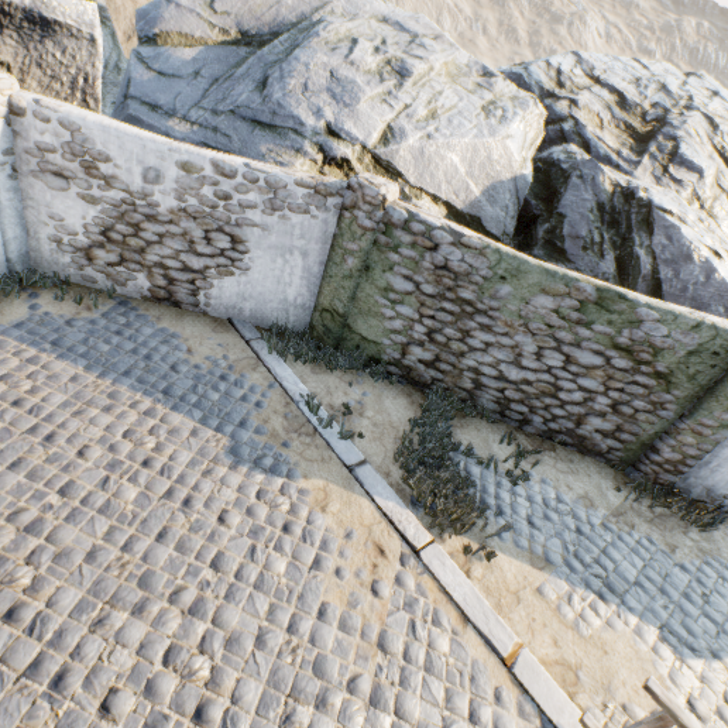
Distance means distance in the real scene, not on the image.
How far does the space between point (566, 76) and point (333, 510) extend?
14.7 meters

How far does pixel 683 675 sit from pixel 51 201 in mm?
11181

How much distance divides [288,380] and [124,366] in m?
2.61

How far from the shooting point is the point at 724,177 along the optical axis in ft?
43.0

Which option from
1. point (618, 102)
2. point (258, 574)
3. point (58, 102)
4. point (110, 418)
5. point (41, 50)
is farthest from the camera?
point (618, 102)

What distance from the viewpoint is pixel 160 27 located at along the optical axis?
9.51m

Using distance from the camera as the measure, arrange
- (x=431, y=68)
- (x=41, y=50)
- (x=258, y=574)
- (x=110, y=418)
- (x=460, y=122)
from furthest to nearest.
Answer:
(x=431, y=68) → (x=460, y=122) → (x=41, y=50) → (x=110, y=418) → (x=258, y=574)

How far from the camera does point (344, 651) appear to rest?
482cm

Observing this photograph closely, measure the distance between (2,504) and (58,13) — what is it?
7.75m

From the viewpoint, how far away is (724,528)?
27.0 ft

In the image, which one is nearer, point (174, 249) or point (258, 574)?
point (258, 574)

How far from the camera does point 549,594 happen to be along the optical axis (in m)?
6.13

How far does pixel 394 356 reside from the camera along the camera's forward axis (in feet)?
27.8

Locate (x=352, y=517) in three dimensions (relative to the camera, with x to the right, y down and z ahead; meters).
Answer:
(-0.19, 2.02, 6.08)

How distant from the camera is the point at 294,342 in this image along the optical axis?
8278 millimetres

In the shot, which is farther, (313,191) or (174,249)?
(174,249)

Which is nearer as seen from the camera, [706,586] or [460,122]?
[706,586]

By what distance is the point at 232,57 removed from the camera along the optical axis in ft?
31.4

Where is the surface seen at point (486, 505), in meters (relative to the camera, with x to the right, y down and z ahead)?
(1.72, 2.03, 6.73)

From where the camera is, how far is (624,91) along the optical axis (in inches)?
562

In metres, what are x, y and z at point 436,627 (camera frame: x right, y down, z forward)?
(0.80, 2.98, 5.34)

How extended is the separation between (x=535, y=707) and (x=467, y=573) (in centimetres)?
142

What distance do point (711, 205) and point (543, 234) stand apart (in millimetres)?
6228
